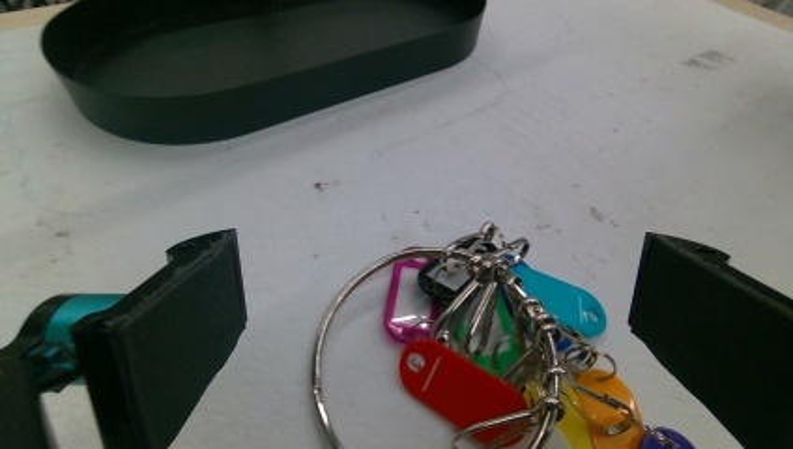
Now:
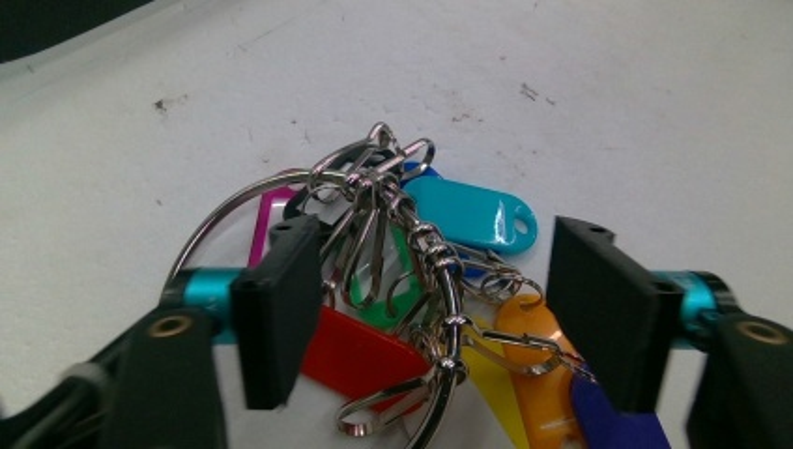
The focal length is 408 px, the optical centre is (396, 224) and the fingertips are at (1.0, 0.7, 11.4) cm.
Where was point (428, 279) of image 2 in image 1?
[530, 340]
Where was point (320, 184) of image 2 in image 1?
[448, 260]
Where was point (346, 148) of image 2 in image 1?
[467, 237]
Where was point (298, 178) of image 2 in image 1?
[422, 254]
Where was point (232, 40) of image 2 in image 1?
[371, 146]
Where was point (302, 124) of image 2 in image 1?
[422, 214]
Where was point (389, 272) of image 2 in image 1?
[494, 334]
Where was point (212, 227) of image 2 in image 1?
[361, 281]
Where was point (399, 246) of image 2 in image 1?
[501, 315]
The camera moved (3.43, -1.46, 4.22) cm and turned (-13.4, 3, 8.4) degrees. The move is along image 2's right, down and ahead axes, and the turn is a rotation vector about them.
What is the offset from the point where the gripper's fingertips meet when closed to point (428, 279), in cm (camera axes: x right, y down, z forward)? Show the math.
Same point in image 1: (530, 340)
Lens distortion: small
Corrected for the turn = (530, 340) rotated by (13.4, -3, -8.4) degrees = (511, 223)
Parallax in x = 511 - 428 = 83 px
Pixels from centre = 511 - 396 = 115 px
Depth = (focal length * move right - pixels from centre * move ahead) / parallax = (408 * 3.43 - 115 * 4.22) / 83 = (1399.44 - 485.3) / 83 = 914.14 / 83 = 11.0 cm
Right of the camera = (x - centre x) * depth / focal length = (428 - 396) * 11.0 / 408 = 0.9 cm
Down from the camera = (y - centre y) * depth / focal length = (279 - 224) * 11.0 / 408 = 1.5 cm
From the fingertips = (right, down, depth) - fingertips = (0.9, 1.5, 11.0) - (1.0, 0.7, 11.4) = (-0.1, 0.8, -0.4) cm
Would closing now pinch that exact spot? yes
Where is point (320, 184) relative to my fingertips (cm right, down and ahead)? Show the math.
Same point in image 1: (448, 260)
Lens distortion: small
Corrected for the turn = (448, 260) rotated by (13.4, -3, -8.4) degrees = (424, 158)
Parallax in x = 424 - 320 = 104 px
Pixels from centre = 424 - 396 = 28 px
Depth = (focal length * move right - pixels from centre * move ahead) / parallax = (408 * 3.43 - 28 * 4.22) / 104 = (1399.44 - 118.16) / 104 = 1281.28 / 104 = 12.3 cm
Right of the camera = (x - centre x) * depth / focal length = (320 - 396) * 12.3 / 408 = -2.3 cm
Down from the camera = (y - centre y) * depth / focal length = (184 - 224) * 12.3 / 408 = -1.2 cm
From the fingertips = (right, down, depth) - fingertips = (-2.3, -1.2, 12.3) - (1.0, 0.7, 11.4) = (-3.3, -1.9, 0.9) cm
Would closing now pinch that exact spot? maybe
